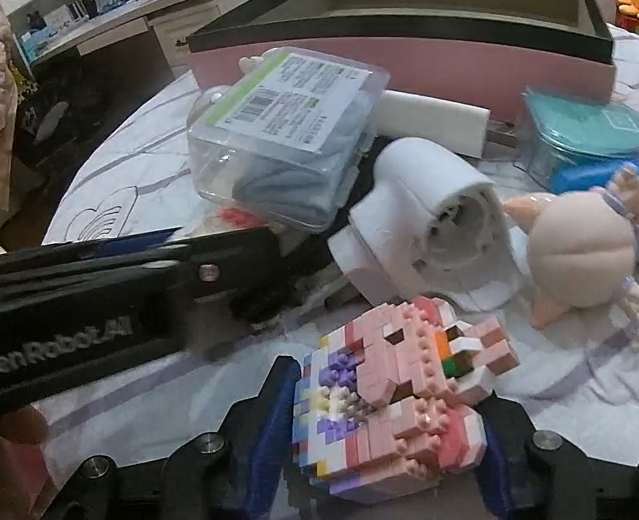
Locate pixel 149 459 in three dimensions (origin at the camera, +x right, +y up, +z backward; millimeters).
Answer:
(-62, -69, -119)

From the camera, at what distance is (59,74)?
1504 millimetres

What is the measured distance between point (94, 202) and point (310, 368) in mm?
211

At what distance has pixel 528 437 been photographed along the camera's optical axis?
6.9cm

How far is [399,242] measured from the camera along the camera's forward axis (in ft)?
0.377

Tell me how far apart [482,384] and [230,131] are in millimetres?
111

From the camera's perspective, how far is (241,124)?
0.133 m

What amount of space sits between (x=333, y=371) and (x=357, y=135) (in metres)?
0.086

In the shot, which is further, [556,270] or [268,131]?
[268,131]

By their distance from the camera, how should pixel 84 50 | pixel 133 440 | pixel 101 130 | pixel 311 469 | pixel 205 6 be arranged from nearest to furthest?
pixel 311 469 < pixel 133 440 < pixel 205 6 < pixel 84 50 < pixel 101 130

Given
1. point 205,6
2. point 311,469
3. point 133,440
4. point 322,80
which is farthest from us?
point 205,6

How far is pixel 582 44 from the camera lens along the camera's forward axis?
139 mm

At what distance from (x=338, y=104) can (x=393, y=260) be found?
0.070 meters

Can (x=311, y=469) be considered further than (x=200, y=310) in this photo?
No

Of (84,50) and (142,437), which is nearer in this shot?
(142,437)

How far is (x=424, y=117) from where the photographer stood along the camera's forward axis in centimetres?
16.6

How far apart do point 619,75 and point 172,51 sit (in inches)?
51.11

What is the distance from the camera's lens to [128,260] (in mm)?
94

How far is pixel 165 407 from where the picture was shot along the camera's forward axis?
131 mm

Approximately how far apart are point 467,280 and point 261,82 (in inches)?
4.45

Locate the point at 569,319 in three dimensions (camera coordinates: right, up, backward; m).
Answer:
(0.084, -0.020, -0.115)

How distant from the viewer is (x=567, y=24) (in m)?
0.275

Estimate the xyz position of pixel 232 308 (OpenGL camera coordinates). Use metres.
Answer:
(-0.030, -0.016, -0.134)
